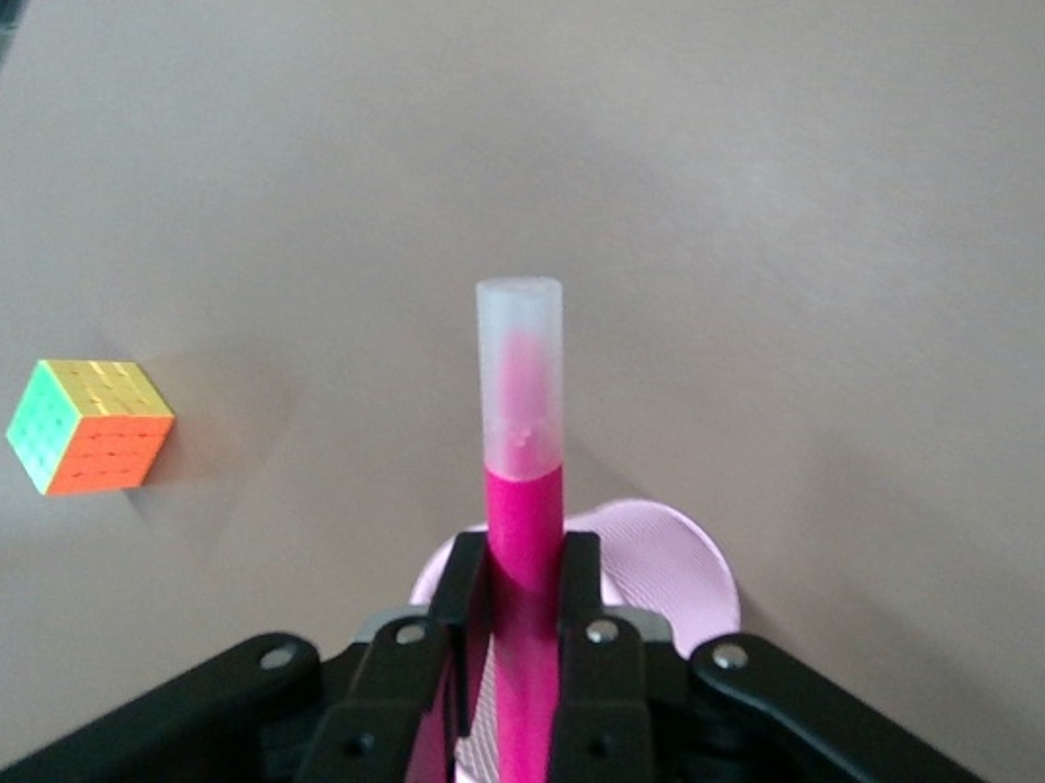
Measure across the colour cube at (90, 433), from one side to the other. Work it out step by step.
Actual size: about 8.0 cm
Edge pixels: (90, 361), (90, 489)
Size in pixels = 489 - 361 = 128 px
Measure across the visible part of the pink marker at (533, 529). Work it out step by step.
Actual size: about 1.4 cm
Edge pixels: (488, 531), (562, 529)
Size in pixels = sqrt((562 - 488)^2 + (531 - 529)^2) = 74 px
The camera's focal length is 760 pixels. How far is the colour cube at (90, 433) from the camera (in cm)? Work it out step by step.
Distance from the camera = focal length * actual size / size in pixels = 760 * 8.0 / 128 = 47.5 cm
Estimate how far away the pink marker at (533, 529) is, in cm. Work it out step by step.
Distance from the camera = focal length * actual size / size in pixels = 760 * 1.4 / 74 = 14.4 cm
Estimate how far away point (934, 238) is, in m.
0.272
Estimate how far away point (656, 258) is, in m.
0.326
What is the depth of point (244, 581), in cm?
43.6
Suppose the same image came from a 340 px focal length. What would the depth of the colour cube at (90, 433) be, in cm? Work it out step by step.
Distance from the camera = focal length * actual size / size in pixels = 340 * 8.0 / 128 = 21.2 cm
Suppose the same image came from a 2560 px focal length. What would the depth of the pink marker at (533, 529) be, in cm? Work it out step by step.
Distance from the camera = focal length * actual size / size in pixels = 2560 * 1.4 / 74 = 48.4 cm
